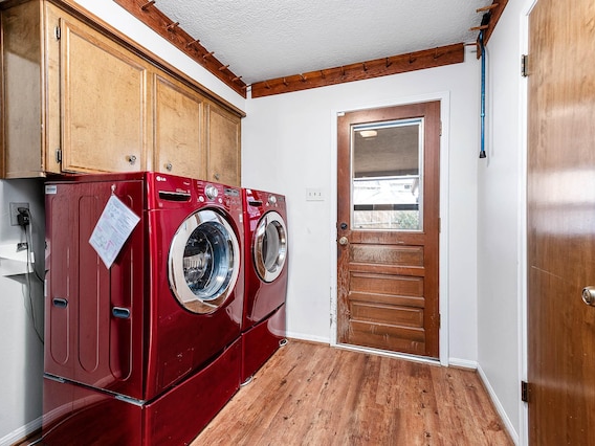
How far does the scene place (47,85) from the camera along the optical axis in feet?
4.04

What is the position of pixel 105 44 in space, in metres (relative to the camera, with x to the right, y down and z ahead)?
(-1.00, -0.93, 1.47)

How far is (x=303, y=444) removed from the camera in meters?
1.31

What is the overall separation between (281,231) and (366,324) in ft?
3.40

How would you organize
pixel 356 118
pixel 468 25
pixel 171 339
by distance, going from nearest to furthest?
pixel 171 339
pixel 468 25
pixel 356 118

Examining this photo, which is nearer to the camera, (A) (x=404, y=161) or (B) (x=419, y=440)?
(B) (x=419, y=440)

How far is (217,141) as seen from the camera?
90.8 inches

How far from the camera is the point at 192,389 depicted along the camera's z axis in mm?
1340

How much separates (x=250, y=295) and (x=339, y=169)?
4.07 feet

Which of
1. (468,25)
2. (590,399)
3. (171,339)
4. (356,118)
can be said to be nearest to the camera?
(590,399)

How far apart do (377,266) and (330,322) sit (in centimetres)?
64

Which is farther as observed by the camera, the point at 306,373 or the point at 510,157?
the point at 306,373

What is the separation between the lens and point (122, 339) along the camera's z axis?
1.15 m

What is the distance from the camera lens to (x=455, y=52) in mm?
1925

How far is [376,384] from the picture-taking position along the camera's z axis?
5.77 feet

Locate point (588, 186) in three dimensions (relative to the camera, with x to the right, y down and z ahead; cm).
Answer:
(88, -11, 77)

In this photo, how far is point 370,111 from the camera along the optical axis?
2.17 m

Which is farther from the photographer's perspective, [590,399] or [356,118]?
[356,118]

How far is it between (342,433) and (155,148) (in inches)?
76.7

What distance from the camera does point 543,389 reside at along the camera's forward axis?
3.36ft

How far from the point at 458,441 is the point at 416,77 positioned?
7.62 ft

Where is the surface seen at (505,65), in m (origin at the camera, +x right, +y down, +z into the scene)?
(1.12, -0.85, 1.39)

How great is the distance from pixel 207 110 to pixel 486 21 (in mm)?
2025
